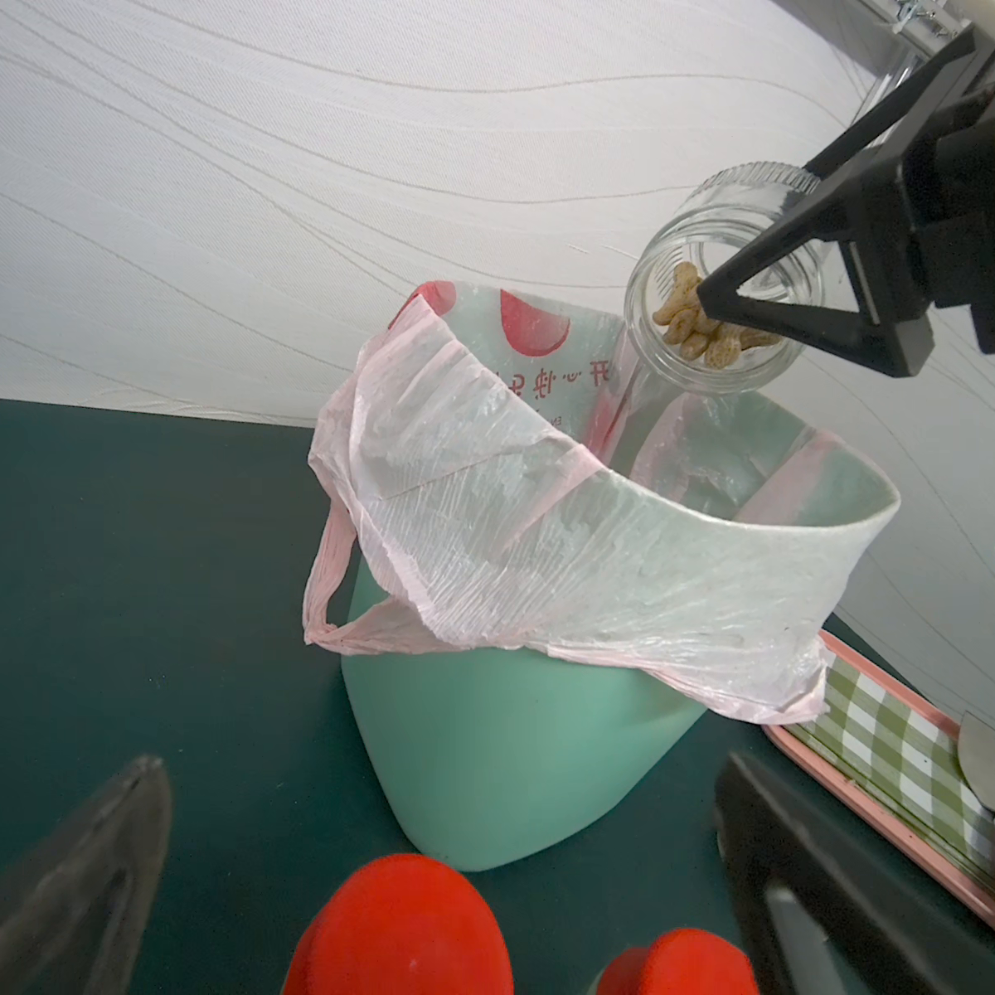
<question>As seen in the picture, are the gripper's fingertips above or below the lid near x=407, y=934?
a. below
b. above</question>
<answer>b. above</answer>
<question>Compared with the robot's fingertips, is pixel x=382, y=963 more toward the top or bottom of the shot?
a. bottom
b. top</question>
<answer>a. bottom</answer>
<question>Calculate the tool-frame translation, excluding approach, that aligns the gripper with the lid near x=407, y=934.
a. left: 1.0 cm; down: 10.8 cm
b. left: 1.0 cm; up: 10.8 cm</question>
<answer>a. left: 1.0 cm; down: 10.8 cm</answer>
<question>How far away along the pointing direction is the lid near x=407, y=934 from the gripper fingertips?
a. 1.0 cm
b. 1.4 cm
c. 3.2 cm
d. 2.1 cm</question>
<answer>c. 3.2 cm</answer>
